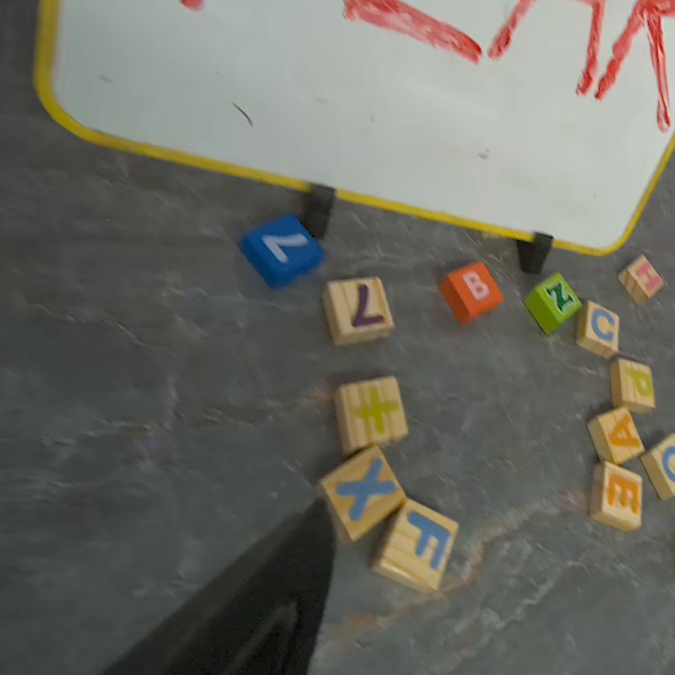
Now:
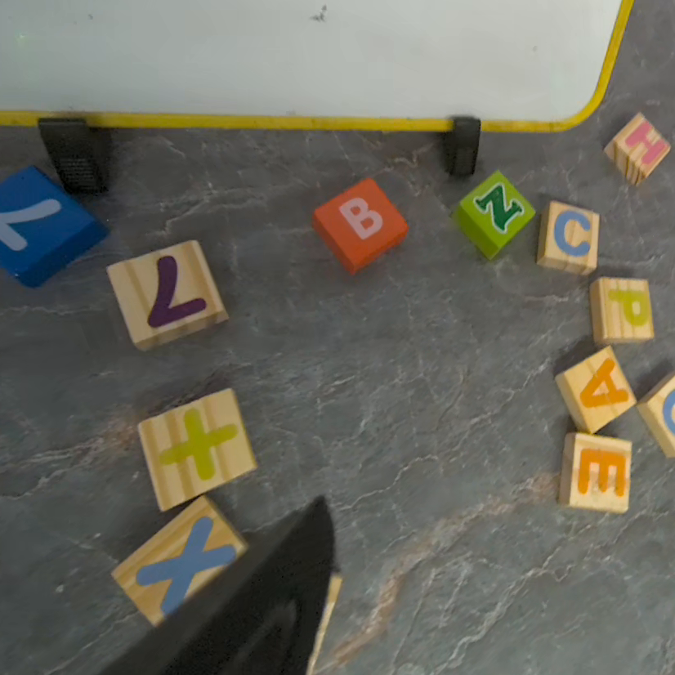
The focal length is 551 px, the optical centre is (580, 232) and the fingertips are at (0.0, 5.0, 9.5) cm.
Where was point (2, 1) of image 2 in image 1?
[325, 115]
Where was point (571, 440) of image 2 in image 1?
[601, 467]
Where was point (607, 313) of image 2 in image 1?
[624, 383]
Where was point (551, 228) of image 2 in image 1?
[589, 318]
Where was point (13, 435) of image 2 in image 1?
[254, 383]
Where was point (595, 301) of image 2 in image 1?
[615, 375]
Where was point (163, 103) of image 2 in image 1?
[376, 188]
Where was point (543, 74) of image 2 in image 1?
[595, 214]
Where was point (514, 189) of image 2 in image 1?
[568, 287]
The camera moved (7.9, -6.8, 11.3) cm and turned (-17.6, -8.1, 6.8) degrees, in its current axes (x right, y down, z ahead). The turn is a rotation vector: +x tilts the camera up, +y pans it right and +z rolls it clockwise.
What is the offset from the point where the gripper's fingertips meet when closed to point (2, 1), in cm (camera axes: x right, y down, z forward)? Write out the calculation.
Match in image 1: (325, 115)
Lens distortion: small
Without the rotation = (325, 115) rotated by (17.6, 8.1, -6.8) degrees = (370, -37)
Disparity in x = 370 - 2 = 368 px
Pixels from centre = 370 - 580 = -210 px
Depth = (focal length * move right - pixels from centre * move ahead) / disparity = (551 * 7.9 - (-210) * 11.3) / 368 = (4352.9 - (-2373)) / 368 = 6725.9 / 368 = 18.3 cm
Right of the camera: about -19.3 cm
Down from the camera: about -7.2 cm
From the fingertips = (right, down, depth) - fingertips = (-19.3, -7.2, 18.3) - (0.0, 5.0, 9.5) = (-19.3, -12.2, 8.8) cm
Is that point where the fingertips would close? no
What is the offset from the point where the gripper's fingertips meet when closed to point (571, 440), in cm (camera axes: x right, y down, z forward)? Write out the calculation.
Match in image 1: (601, 467)
Lens distortion: small
Without the rotation = (601, 467) rotated by (17.6, 8.1, -6.8) degrees = (692, 279)
Disparity in y = 279 - 440 = -161 px
Pixels from centre = 279 - 232 = 47 px
Depth = (focal length * move down - pixels from centre * move ahead) / disparity = (551 * (-6.8) - 47 * 11.3) / (-161) = (-3746.8 - 531.1) / (-161) = -4277.9 / (-161) = 26.6 cm
Right of the camera: about -0.4 cm
Down from the camera: about 9.4 cm
From the fingertips = (right, down, depth) - fingertips = (-0.4, 9.4, 26.6) - (0.0, 5.0, 9.5) = (-0.4, 4.4, 17.1) cm
Is that point where the fingertips would close? no
